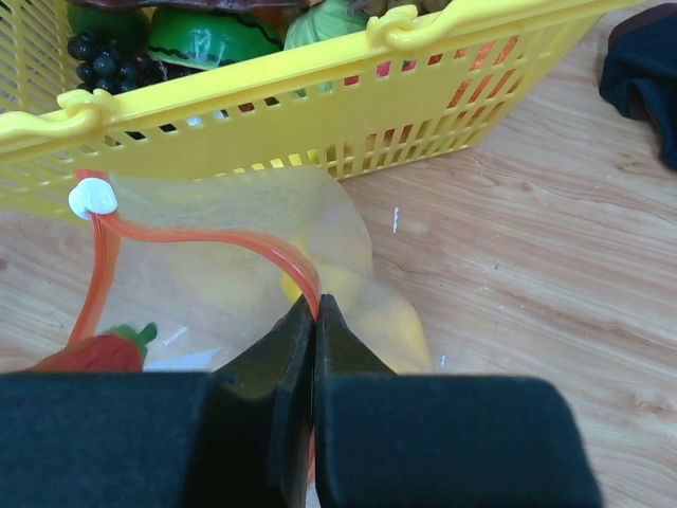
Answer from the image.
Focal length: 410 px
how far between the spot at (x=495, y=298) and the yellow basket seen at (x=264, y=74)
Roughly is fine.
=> 30 centimeters
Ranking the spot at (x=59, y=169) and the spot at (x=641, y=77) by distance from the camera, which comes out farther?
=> The spot at (x=641, y=77)
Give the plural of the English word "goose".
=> Geese
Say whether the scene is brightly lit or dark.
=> Brightly lit
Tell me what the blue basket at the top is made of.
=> The basket is yellow, and looks like plastic.
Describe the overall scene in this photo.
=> A gripper with dark fingers is over a clear bag with an orange-red edge, lying on a wood-grain surface. Behind it is a plastic basket holding colorful items that look like toy fruit and vegetables. A piece of dark fabric sits near the upper right corner.
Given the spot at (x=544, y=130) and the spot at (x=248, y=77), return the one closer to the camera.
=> The spot at (x=248, y=77)
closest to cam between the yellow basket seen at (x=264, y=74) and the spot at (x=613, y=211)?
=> The yellow basket seen at (x=264, y=74)
